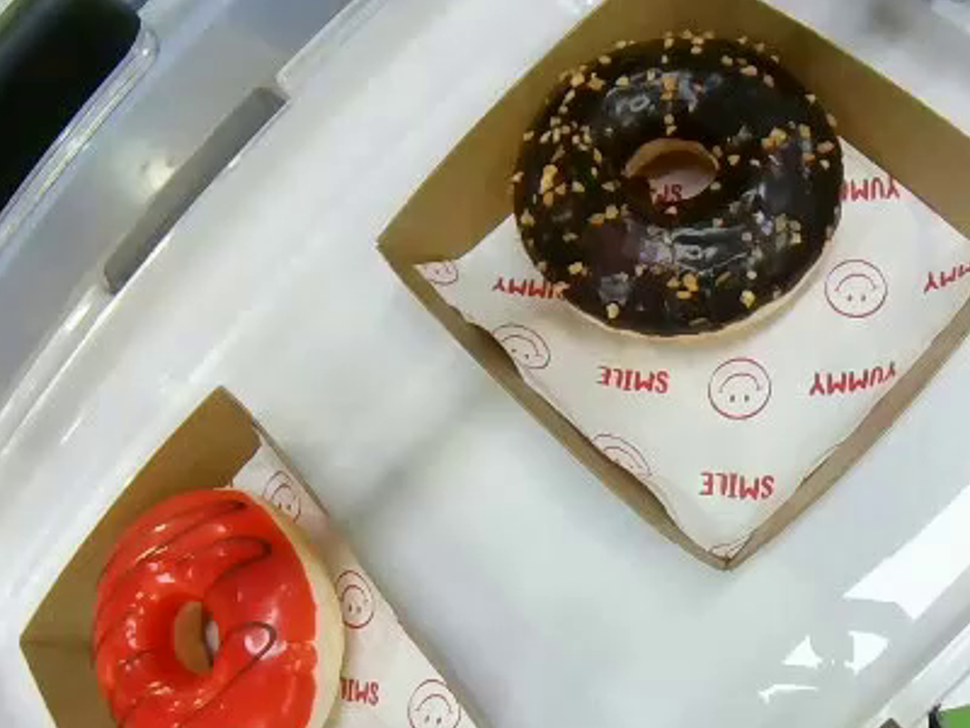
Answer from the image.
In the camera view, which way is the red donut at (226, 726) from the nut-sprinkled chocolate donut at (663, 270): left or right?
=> left
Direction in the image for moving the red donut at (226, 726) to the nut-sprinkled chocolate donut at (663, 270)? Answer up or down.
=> up
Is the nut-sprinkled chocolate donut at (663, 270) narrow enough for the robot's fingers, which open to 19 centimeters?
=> yes
